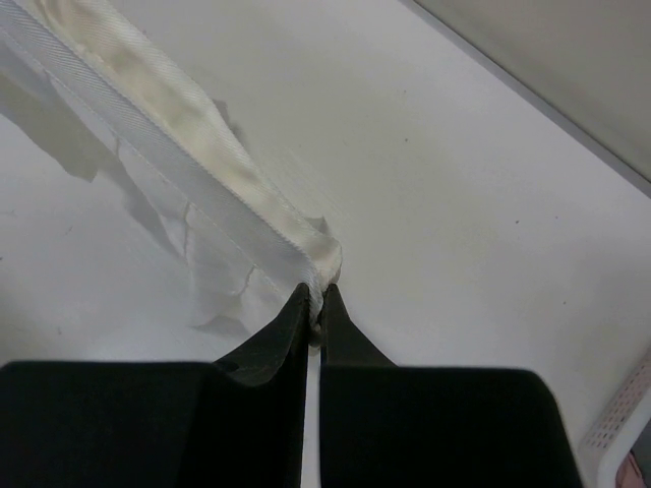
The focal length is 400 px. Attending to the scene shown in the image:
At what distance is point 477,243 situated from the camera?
487 mm

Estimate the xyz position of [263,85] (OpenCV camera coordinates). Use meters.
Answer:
(-0.094, -0.206, 0.527)

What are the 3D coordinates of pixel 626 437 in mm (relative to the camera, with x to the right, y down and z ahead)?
(257, 173, 348)

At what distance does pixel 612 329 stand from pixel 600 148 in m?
0.23

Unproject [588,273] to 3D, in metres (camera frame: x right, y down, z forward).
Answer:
(0.309, 0.040, 0.482)

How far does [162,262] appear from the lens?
0.47m

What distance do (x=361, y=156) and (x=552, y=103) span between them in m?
0.27

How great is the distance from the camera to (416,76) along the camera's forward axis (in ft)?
1.75

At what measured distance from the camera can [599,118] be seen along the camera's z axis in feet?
1.66

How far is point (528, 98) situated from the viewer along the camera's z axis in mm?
531

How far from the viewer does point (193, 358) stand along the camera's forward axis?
45.0 cm

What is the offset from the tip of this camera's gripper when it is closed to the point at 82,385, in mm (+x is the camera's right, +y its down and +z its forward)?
(-15, -7, -116)

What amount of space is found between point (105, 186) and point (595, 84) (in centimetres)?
61.4

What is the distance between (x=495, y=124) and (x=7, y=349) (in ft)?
2.13

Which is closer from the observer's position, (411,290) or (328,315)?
(328,315)

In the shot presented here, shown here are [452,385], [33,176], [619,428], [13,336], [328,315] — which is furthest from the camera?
[33,176]

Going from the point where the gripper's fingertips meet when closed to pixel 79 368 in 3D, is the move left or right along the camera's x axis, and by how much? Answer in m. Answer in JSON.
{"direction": "left", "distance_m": 0.016}

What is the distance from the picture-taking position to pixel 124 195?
49.0cm

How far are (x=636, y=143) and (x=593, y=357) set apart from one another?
272 millimetres

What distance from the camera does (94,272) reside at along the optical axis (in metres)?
0.47

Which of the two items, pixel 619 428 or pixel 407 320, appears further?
pixel 407 320

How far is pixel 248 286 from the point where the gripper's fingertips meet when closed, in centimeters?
30.7

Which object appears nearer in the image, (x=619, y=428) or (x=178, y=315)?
(x=619, y=428)

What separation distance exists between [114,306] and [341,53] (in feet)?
1.42

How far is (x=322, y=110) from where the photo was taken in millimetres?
521

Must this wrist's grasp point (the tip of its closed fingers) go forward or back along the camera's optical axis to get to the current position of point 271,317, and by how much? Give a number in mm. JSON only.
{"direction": "forward", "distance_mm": 296}

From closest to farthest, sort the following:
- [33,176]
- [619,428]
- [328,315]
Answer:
[328,315] → [619,428] → [33,176]
